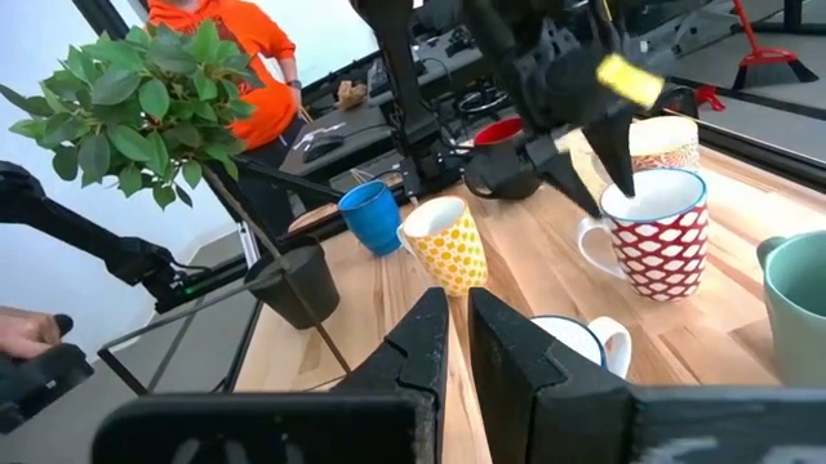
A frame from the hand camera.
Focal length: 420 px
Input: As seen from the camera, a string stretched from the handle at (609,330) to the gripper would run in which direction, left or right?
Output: left
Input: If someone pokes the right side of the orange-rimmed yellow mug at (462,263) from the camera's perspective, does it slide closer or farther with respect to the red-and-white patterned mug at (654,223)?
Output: farther
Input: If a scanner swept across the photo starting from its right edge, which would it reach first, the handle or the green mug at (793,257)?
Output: the green mug
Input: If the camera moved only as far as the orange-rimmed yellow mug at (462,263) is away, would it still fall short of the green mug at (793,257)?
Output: no
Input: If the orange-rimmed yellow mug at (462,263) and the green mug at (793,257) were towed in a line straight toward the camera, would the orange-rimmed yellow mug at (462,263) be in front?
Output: no
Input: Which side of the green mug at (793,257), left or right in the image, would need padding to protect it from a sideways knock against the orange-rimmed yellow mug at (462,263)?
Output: left
